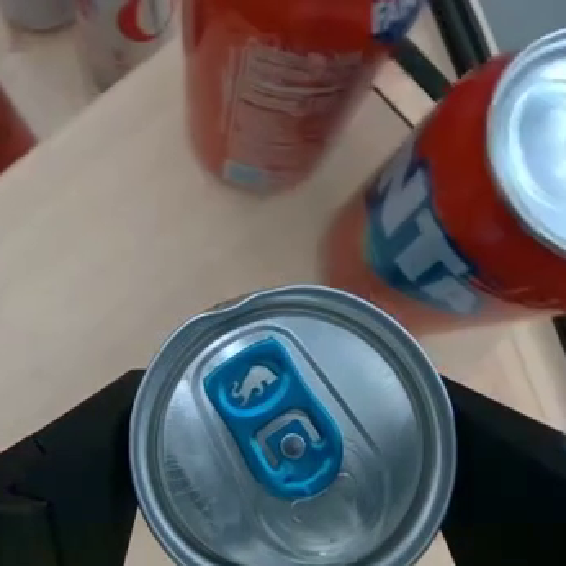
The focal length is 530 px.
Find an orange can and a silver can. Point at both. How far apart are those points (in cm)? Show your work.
Orange can: pixel (283, 59), depth ≈ 12.8 cm
Silver can: pixel (295, 442), depth ≈ 8.6 cm
Gap across the image ≈ 8.1 cm
Depth gap = 12.8 - 8.6 = 4.2 cm
Total distance = √(gap across the image² + depth gap²) = √(8.1² + 4.2²) = 9.1 cm
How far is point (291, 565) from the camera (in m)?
0.083
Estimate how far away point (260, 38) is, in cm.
12.4
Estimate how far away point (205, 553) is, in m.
0.083
